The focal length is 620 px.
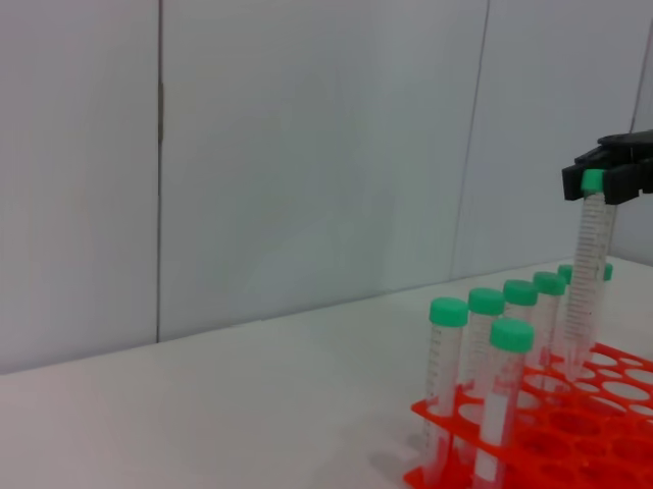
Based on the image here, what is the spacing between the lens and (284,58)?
1.790 ft

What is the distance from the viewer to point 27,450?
38.4 centimetres

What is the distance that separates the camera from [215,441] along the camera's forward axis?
41.0 centimetres

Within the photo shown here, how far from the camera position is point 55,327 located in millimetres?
493

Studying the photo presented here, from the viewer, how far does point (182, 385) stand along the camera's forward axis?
0.476m

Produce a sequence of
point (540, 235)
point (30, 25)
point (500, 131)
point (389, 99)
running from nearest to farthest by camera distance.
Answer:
point (30, 25) < point (389, 99) < point (500, 131) < point (540, 235)

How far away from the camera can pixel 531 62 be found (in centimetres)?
75.2

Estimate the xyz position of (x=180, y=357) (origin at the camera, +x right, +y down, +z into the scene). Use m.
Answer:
(-0.117, 0.092, 0.521)

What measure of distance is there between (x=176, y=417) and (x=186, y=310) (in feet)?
0.467

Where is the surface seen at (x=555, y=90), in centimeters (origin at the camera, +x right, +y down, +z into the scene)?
(30.0, -20.0, 79.7)

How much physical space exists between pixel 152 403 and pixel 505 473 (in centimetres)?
24.6

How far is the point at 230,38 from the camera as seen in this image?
0.511 m

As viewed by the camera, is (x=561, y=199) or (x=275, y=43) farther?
(x=561, y=199)

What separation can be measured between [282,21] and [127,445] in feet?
1.179

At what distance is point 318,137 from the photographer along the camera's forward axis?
1.945 ft

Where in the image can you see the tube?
(590, 280)

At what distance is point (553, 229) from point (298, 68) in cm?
50.3

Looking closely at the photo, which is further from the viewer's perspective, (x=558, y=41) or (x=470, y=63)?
(x=558, y=41)
